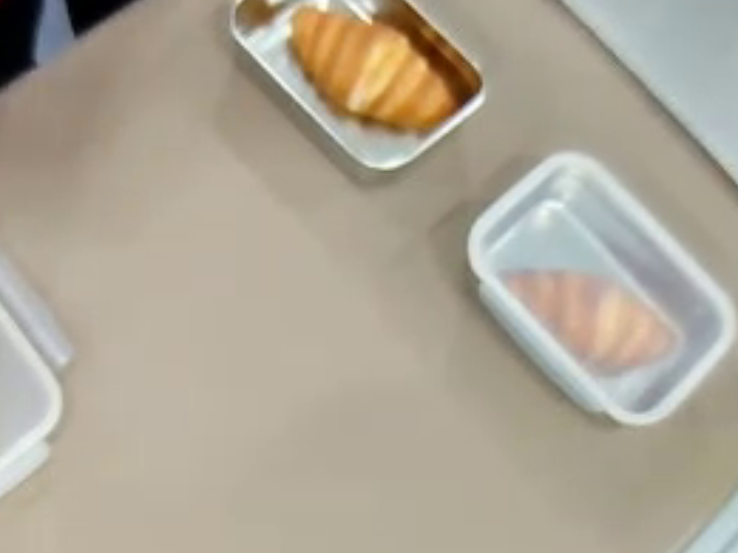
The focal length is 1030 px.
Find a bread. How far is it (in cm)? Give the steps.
Position in the image: (361, 66)
Endpoints: (294, 52), (453, 92)
Span in pixels = sqrt((453 - 294)**2 + (92 - 52)**2) = 164 px
True span ~ 12.7 cm
Depth = focal length * true span / span in pixels = 1030 * 12.7 / 164 = 79.8 cm
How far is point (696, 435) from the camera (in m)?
0.76
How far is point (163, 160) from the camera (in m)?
0.75
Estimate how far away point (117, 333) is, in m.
0.72
